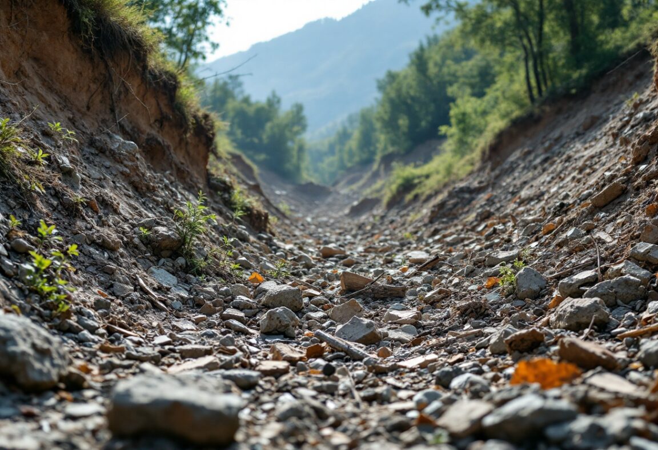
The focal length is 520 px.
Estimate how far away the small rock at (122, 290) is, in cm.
439.5
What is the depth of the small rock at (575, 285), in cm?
431.6
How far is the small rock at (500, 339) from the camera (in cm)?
364.5
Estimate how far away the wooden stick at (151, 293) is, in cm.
468.4
